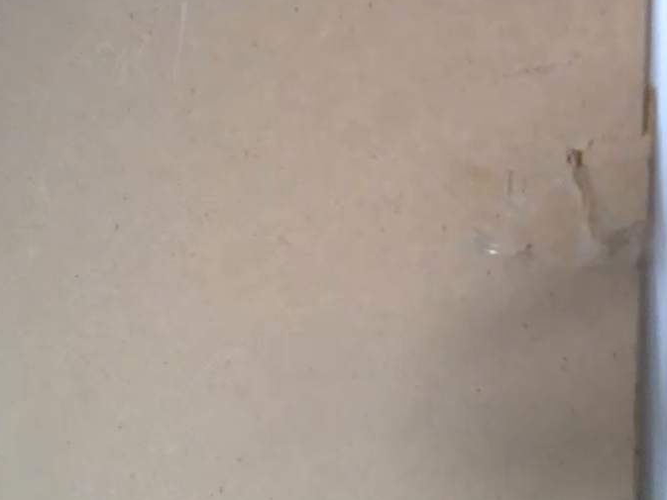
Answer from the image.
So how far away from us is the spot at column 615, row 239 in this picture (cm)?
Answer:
10.9 centimeters
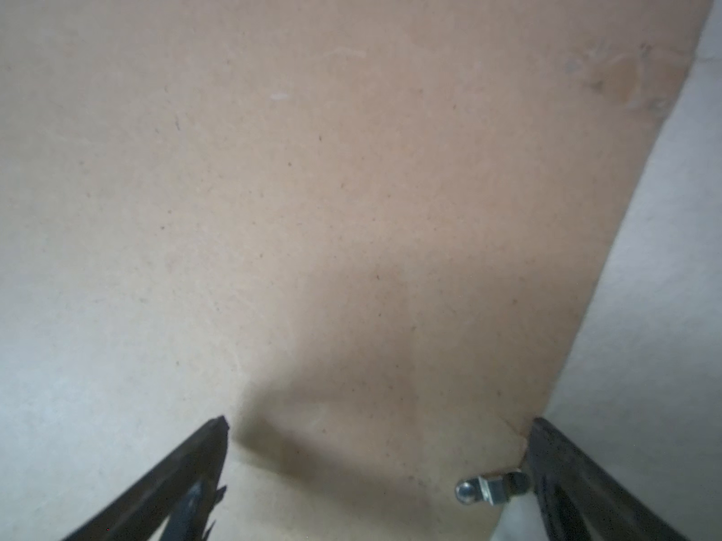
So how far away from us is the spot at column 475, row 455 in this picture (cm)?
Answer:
9.5 centimeters
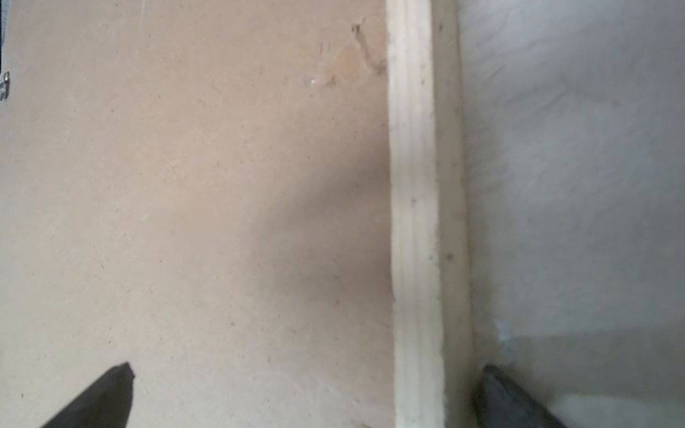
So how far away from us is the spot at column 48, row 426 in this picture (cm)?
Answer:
6.8 centimeters
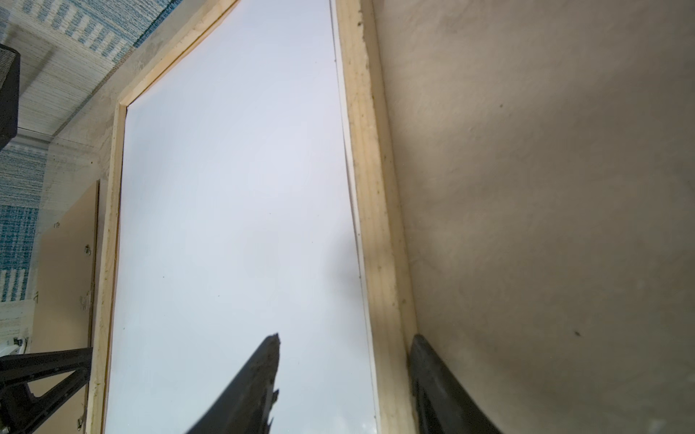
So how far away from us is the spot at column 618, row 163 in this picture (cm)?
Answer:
8.6 centimeters
